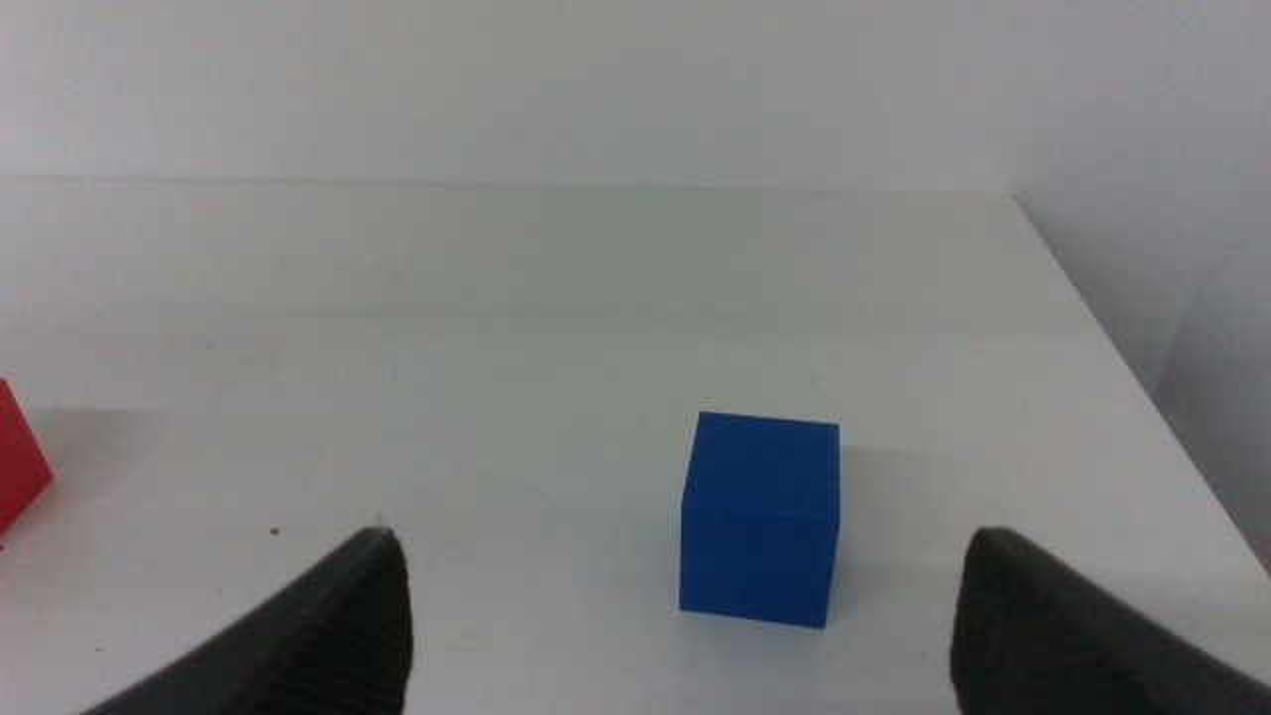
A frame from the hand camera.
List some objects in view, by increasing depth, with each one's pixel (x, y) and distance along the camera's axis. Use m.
1. blue cube: [761, 499], 0.281 m
2. red cube: [24, 469], 0.352 m

